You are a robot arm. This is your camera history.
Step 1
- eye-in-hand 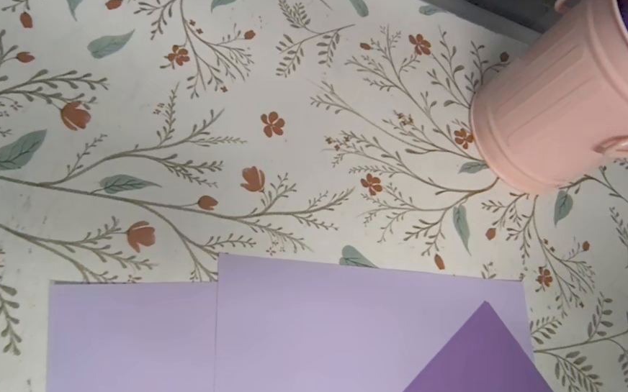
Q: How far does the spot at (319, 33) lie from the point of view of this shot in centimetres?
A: 35.8
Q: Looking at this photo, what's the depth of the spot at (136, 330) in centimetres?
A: 23.7
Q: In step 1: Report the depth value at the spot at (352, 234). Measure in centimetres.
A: 30.9
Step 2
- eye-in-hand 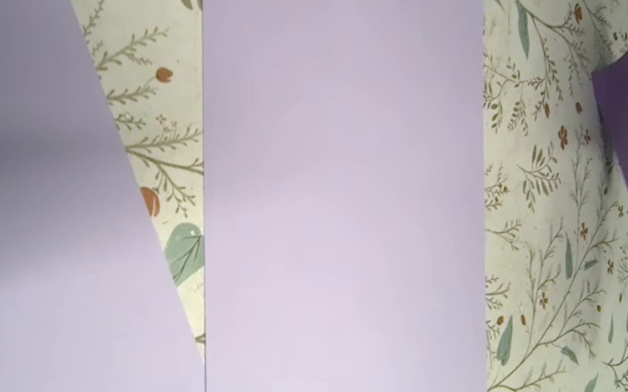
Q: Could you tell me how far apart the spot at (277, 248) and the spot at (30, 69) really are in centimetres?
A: 11.7
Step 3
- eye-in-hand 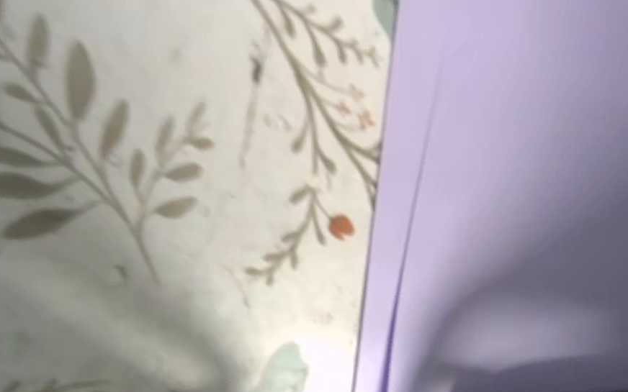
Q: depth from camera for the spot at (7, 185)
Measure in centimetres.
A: 7.6
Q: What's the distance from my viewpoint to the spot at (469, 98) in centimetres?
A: 11.6
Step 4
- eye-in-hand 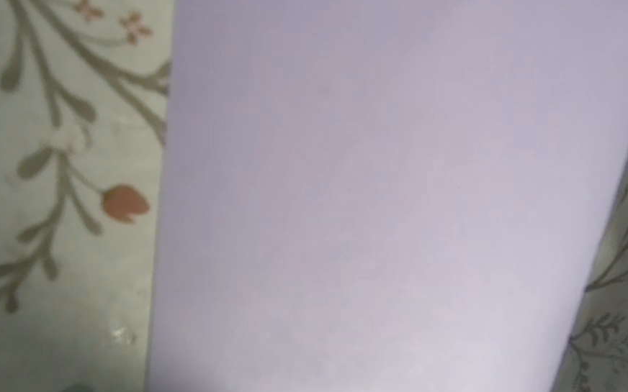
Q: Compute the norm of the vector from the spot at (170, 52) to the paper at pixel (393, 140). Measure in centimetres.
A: 4.1
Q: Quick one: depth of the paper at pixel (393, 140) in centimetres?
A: 8.7
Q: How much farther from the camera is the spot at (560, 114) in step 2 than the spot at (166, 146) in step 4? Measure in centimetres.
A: 34.5
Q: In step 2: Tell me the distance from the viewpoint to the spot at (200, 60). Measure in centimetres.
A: 19.7
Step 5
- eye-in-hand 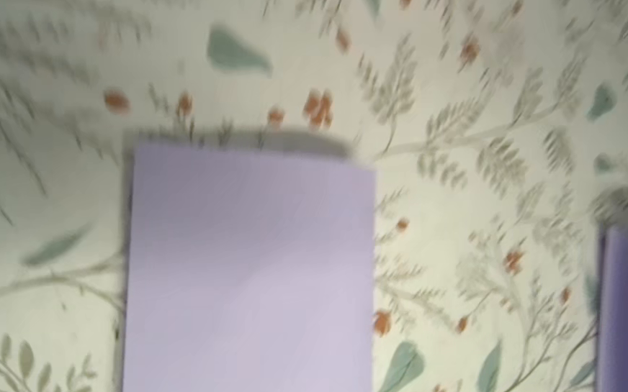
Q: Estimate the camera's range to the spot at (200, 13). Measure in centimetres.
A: 21.2
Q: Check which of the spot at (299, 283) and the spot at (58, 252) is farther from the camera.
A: spot at (299, 283)
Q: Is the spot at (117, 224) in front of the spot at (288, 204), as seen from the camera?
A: Yes.
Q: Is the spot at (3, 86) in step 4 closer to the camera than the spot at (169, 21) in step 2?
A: Yes.
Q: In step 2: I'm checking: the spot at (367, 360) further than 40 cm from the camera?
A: No.
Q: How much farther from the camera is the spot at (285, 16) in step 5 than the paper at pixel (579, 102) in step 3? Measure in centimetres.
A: 10.9
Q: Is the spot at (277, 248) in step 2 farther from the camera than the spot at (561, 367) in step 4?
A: Yes.
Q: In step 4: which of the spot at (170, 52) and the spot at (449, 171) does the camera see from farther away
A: spot at (449, 171)
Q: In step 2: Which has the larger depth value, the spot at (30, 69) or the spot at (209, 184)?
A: spot at (209, 184)
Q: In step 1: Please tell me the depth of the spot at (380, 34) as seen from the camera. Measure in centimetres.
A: 38.0
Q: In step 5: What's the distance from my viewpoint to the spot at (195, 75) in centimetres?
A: 20.6
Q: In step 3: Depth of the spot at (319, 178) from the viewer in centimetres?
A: 10.3
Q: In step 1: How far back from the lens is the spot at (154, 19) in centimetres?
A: 30.9
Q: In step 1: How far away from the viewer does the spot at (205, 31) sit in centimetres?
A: 32.1
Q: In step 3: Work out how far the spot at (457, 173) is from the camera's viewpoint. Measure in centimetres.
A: 11.8
